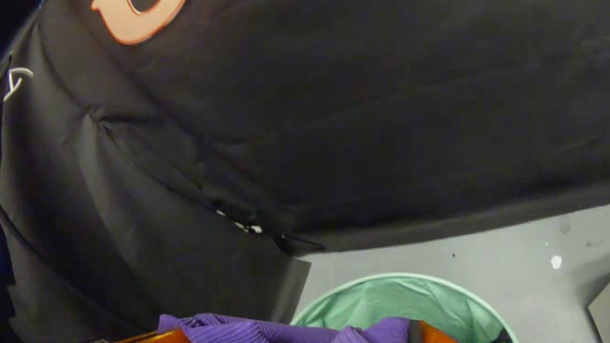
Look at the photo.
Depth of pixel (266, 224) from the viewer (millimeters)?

That's 1117 mm.

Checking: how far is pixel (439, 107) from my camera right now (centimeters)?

66.1 cm.

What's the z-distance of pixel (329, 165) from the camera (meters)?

Approximately 0.867 m.

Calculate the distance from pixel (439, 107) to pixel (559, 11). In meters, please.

approx 0.424 m

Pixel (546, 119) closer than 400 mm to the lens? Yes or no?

No

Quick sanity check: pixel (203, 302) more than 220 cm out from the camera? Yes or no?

No

